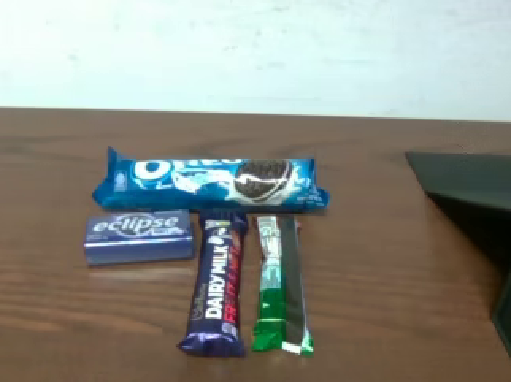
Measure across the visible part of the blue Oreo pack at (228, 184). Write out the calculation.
True span ≈ 17.8 cm
Opposite edges: (106, 178), (324, 190)
Span in pixels = √((324 - 106)² + (190 - 178)²) = 218 px
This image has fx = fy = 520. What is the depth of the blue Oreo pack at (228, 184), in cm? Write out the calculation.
Depth = focal length × true span / span in pixels = 520 × 17.8 / 218 = 42.5 cm
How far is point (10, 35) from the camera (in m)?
0.585
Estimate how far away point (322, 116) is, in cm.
61.6
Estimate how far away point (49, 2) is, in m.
0.565
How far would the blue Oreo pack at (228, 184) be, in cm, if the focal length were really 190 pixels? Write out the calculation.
Depth = focal length × true span / span in pixels = 190 × 17.8 / 218 = 15.5 cm
